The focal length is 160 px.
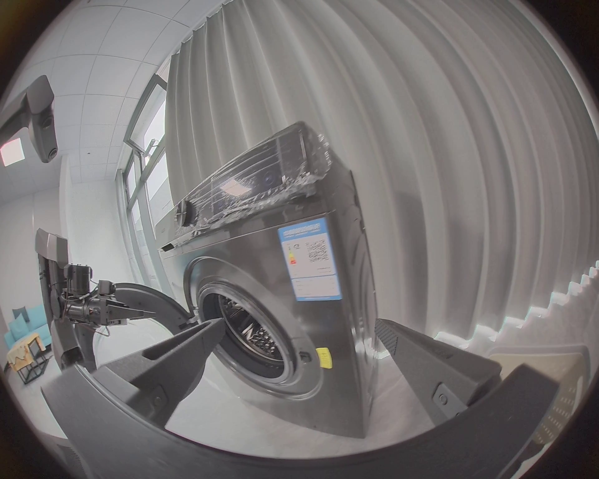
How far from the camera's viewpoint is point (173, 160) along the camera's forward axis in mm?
935

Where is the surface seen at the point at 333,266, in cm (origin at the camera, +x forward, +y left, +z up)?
(19.7, -4.1, -3.4)

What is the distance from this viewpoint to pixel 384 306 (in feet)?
1.916

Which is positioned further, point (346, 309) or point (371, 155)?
point (371, 155)

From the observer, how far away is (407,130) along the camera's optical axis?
41.1cm

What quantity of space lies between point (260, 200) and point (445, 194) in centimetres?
65.7

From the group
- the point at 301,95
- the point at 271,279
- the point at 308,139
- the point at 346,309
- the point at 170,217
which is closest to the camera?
the point at 308,139

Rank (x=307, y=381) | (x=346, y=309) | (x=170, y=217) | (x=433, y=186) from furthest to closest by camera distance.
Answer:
1. (x=433, y=186)
2. (x=170, y=217)
3. (x=307, y=381)
4. (x=346, y=309)

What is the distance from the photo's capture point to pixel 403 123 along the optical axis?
406 mm

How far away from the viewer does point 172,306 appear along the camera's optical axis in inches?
15.14

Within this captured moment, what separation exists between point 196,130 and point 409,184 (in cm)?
118.9

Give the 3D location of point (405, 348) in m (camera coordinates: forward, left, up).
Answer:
(0.066, -0.055, -0.058)

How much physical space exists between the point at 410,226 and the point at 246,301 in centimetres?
57.6

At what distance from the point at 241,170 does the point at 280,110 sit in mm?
602

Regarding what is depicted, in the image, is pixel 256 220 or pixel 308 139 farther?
pixel 256 220

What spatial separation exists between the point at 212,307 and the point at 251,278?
0.294 metres

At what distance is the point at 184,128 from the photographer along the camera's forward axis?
2.754ft

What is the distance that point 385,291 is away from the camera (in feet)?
1.899

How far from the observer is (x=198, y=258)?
1.077 feet

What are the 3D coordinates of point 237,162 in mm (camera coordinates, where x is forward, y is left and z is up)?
(228, 97, 119)

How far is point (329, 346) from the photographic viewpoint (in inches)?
8.97

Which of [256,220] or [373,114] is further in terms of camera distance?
[373,114]

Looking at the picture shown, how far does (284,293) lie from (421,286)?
1.904 feet
